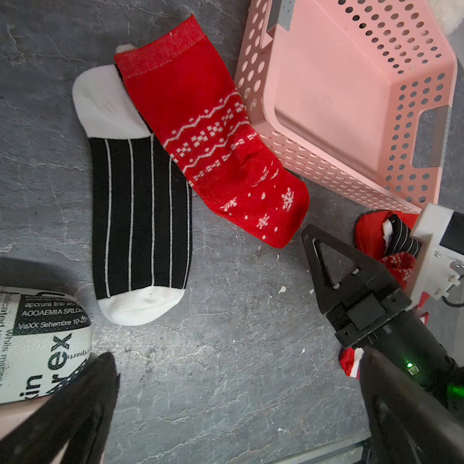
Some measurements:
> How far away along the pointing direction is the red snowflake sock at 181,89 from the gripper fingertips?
Roughly 164 mm
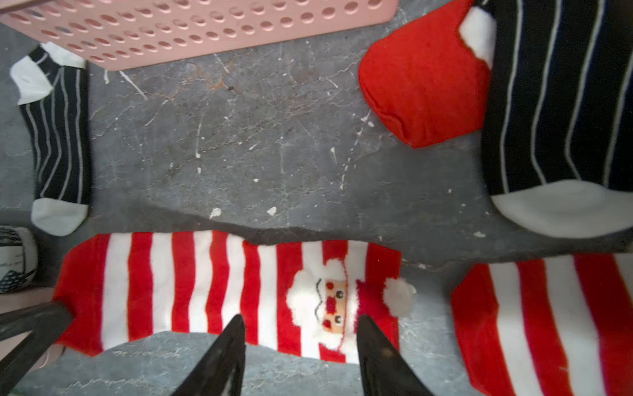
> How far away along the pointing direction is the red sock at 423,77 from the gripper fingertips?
Roughly 105 mm
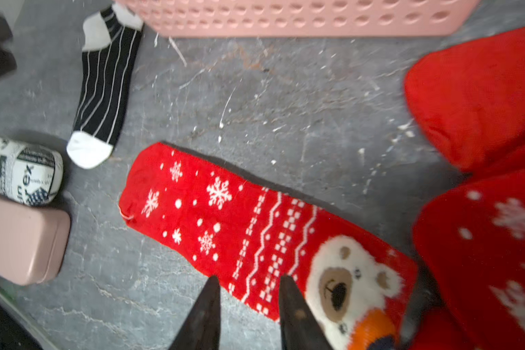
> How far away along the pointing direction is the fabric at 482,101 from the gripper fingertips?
Roughly 74 mm
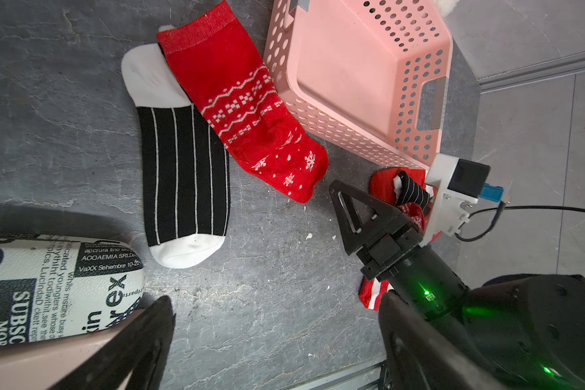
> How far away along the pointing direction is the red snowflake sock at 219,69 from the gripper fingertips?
Roughly 164 mm
